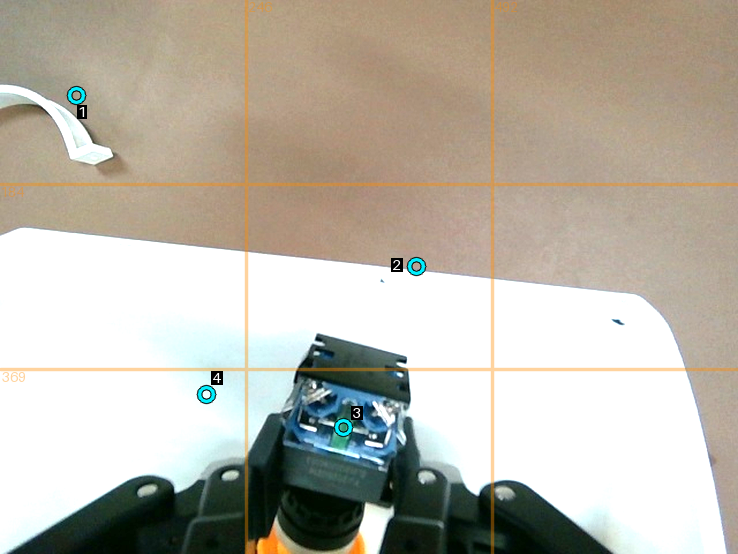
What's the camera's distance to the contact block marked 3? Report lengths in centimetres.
13.4 cm
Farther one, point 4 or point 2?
point 2
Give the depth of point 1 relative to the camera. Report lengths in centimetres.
42.4 cm
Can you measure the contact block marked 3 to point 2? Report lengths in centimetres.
26.2 cm
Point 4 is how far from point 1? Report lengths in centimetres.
39.1 cm
